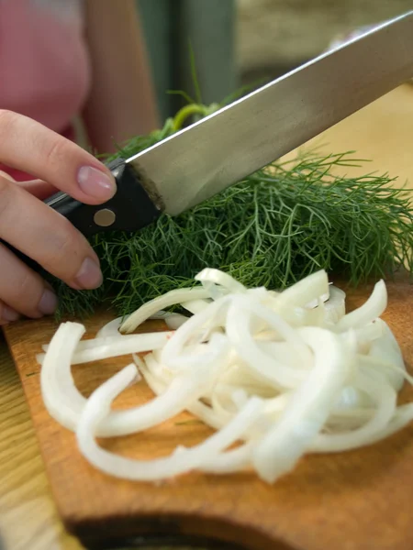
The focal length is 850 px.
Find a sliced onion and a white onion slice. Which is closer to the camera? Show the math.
Sliced onion: pixel (161, 305), depth ≈ 29.9 cm
White onion slice: pixel (159, 464), depth ≈ 24.0 cm
Compare the depths: 24.0 < 29.9
Closer: white onion slice
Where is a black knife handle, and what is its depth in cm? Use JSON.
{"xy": [113, 210], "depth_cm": 30.5}
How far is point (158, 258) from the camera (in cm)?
32.2
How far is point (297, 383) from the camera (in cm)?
25.3
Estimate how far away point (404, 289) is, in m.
0.321
